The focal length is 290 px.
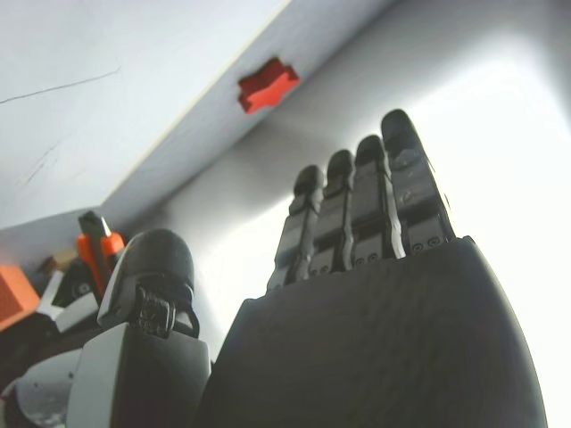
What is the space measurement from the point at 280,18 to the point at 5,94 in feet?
0.55

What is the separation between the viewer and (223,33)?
0.18 m

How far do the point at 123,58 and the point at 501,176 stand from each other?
0.36 meters

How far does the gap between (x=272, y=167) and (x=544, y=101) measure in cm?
31.7

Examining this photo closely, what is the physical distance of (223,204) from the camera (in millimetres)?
449

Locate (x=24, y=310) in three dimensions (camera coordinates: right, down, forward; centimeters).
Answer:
(-31.2, 9.2, 31.8)

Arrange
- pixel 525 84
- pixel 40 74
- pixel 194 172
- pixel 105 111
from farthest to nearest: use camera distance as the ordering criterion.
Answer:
1. pixel 194 172
2. pixel 525 84
3. pixel 105 111
4. pixel 40 74

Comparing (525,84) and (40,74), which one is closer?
(40,74)

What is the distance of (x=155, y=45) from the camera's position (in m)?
0.15

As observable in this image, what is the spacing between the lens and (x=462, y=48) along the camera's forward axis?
11.79 inches

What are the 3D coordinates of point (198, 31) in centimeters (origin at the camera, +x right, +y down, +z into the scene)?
(-6.1, -11.2, 16.6)

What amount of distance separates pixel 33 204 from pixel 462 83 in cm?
41.2

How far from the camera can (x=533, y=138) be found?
0.31 metres

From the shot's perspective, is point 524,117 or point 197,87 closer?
point 197,87

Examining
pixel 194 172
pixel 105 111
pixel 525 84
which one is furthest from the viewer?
pixel 194 172

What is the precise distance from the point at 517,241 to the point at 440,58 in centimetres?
22.4

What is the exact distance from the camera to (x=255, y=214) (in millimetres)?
438

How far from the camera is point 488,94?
0.31 metres

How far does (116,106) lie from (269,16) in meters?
0.12

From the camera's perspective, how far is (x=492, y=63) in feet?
0.98

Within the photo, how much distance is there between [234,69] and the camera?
23.0 cm

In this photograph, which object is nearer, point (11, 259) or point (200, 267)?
point (11, 259)

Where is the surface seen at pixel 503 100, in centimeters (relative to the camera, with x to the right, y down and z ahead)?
(20.8, -13.4, 30.5)
